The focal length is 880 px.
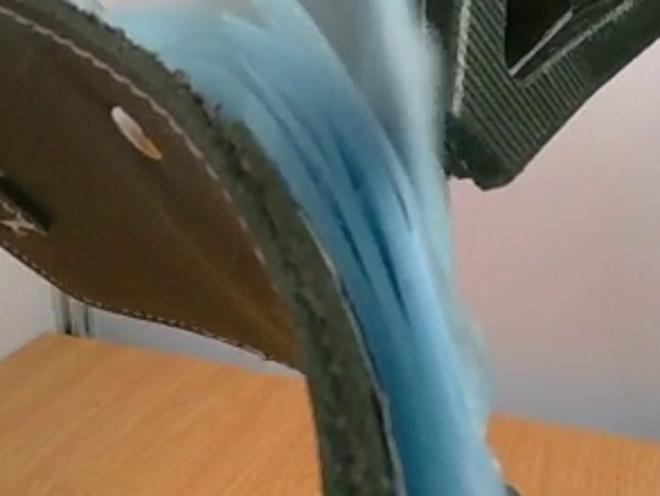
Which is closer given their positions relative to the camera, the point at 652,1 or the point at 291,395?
the point at 652,1

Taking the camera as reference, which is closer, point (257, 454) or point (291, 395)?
point (257, 454)

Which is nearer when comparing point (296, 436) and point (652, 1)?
point (652, 1)

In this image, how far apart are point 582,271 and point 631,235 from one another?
0.056m

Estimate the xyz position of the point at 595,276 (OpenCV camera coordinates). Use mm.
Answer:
(239, 25, 775)

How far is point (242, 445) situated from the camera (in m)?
0.769

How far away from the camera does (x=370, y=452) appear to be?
0.233 feet

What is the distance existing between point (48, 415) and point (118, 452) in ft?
0.310

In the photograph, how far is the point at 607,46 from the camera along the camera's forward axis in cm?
13.9

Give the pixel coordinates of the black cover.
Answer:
(136, 140)

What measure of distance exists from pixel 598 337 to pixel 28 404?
1.720 feet

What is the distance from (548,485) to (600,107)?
1.034 feet

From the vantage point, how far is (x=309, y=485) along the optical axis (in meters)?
0.712

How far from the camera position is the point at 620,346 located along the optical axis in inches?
31.07

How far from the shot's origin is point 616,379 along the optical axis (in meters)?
0.802

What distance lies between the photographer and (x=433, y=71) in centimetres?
11.3

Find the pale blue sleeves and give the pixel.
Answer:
(406, 323)

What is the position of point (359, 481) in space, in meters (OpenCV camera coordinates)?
(0.002, 0.018, 0.071)

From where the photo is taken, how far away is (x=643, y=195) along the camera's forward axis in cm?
73.7
